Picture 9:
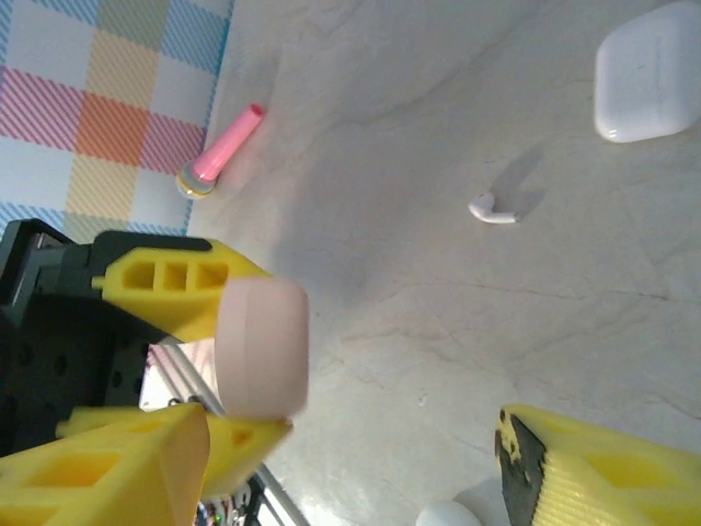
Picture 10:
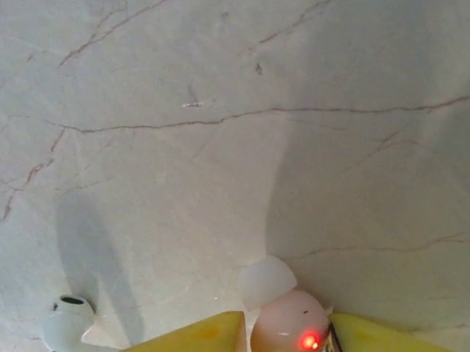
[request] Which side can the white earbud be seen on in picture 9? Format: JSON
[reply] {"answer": "right"}
